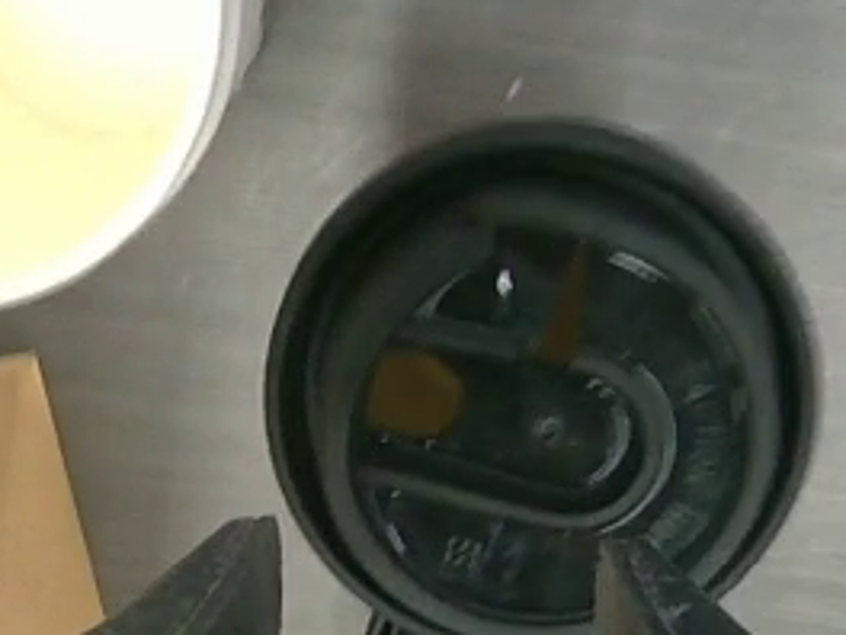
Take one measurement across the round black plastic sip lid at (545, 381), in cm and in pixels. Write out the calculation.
Real span ≈ 8.4 cm
Opposite edges: (291, 500), (785, 271)
Apparent span = √((785 - 291)² + (500 - 271)²) = 544 px
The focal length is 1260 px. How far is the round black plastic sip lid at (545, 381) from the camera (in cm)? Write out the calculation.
Depth = focal length × real span / apparent span = 1260 × 8.4 / 544 = 19.5 cm
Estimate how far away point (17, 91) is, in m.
0.275
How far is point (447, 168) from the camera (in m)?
0.184
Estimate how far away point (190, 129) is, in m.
0.172
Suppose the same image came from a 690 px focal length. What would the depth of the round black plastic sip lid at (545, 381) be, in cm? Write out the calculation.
Depth = focal length × real span / apparent span = 690 × 8.4 / 544 = 10.7 cm
